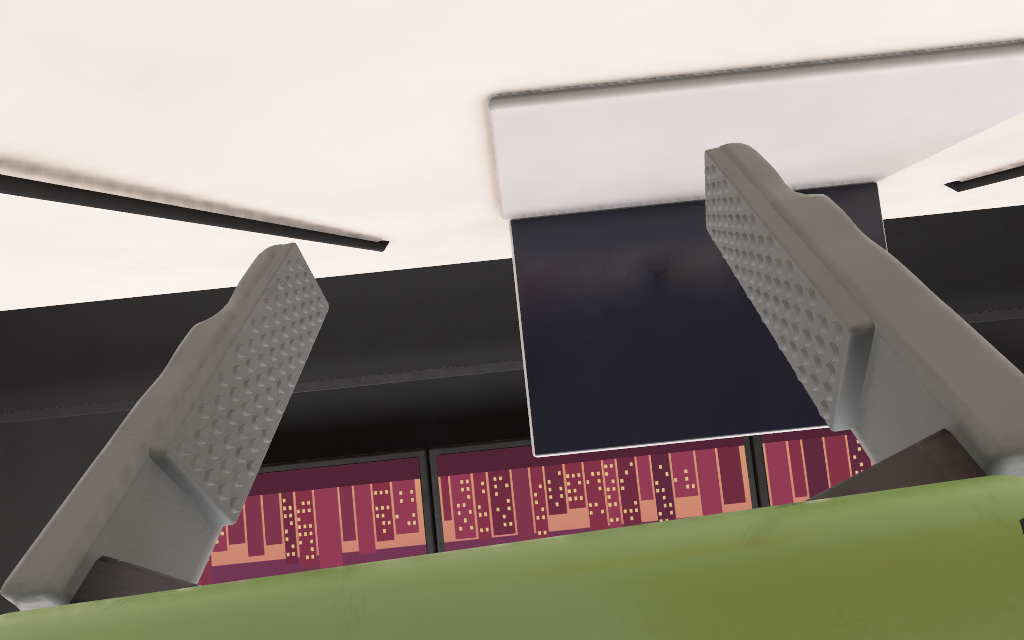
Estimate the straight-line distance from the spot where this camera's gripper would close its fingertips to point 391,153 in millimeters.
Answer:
405

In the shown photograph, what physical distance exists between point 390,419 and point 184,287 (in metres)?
1.57

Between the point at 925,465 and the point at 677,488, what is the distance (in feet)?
7.77

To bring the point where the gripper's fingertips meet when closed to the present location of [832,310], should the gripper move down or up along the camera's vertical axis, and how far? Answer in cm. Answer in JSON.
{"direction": "down", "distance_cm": 2.1}

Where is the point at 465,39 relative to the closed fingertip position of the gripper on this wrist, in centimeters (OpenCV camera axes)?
(-2.6, -15.2, 19.8)

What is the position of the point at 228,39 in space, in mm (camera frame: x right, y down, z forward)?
(-163, -161, 318)

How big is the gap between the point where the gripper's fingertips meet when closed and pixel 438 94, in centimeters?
30.6

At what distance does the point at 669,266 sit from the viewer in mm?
736

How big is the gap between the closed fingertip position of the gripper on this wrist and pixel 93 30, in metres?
0.30

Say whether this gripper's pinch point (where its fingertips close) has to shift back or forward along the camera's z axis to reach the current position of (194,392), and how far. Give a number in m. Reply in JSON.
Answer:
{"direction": "back", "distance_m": 0.044}

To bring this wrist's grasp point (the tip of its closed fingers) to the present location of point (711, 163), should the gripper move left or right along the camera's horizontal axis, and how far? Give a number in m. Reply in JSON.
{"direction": "right", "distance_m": 0.049}

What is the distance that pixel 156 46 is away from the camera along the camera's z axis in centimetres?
31.8

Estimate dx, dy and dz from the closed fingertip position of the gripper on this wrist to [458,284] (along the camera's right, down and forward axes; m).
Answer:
(-0.248, -0.145, 2.448)

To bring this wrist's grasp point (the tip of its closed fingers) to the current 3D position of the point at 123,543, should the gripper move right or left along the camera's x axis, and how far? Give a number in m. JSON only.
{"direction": "left", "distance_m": 0.055}

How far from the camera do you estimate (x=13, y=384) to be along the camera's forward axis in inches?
101.58

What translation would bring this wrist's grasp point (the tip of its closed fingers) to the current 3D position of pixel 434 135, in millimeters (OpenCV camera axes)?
(-64, -139, 337)

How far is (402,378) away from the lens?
2327 millimetres

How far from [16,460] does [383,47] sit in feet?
10.62

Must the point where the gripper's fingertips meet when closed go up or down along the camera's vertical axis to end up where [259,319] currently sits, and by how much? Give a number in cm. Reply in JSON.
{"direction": "down", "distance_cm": 2.2}

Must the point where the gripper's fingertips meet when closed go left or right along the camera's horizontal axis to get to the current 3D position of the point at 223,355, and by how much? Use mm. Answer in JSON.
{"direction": "left", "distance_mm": 54}
